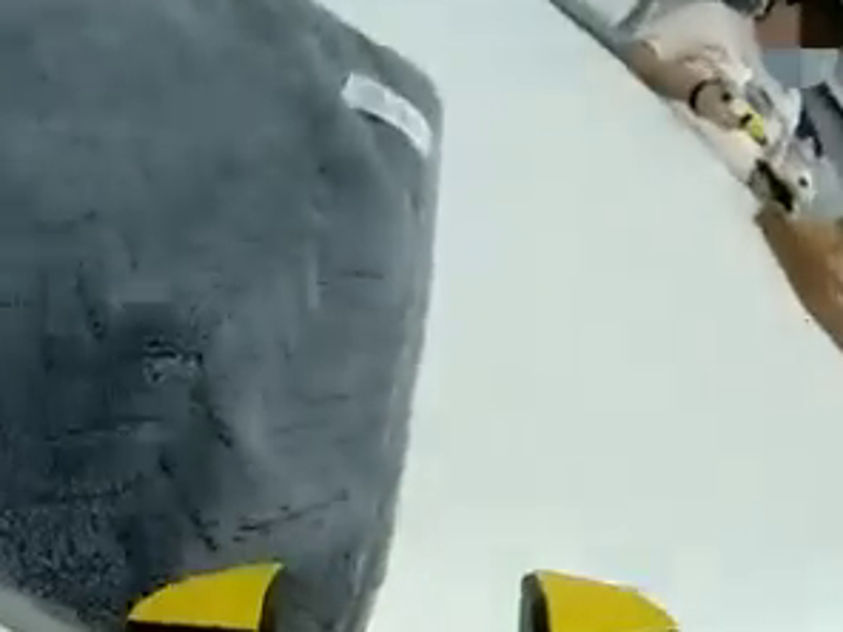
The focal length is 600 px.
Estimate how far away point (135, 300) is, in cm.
14.8
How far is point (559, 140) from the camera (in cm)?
44.1
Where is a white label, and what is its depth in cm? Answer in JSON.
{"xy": [363, 95], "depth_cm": 28.8}
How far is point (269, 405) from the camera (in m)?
0.15
